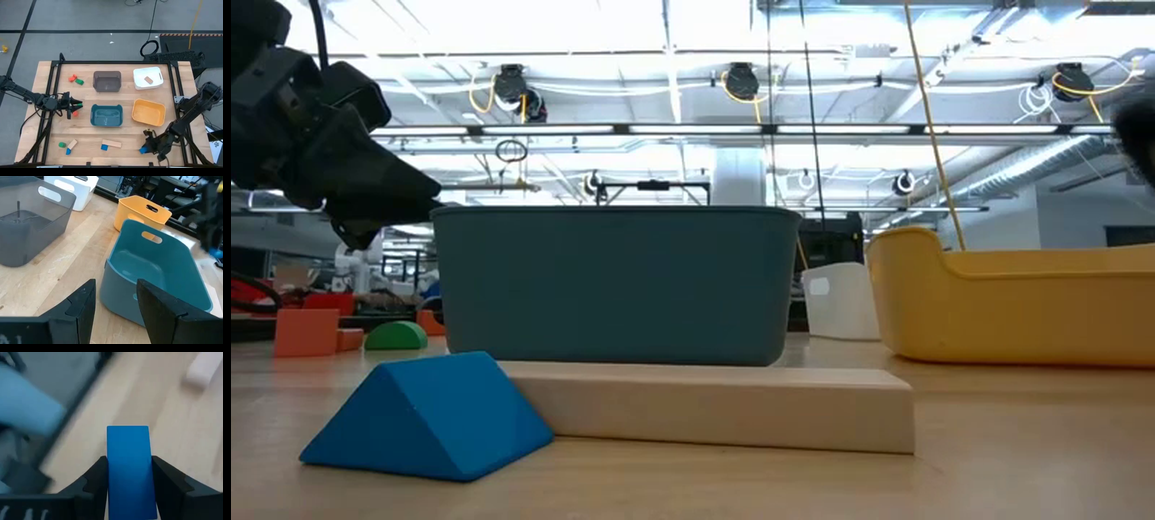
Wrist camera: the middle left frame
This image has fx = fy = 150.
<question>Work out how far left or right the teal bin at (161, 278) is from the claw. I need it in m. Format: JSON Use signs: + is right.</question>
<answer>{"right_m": 0.120}</answer>
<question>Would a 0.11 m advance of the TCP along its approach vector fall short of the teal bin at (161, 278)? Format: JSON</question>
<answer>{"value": true}</answer>
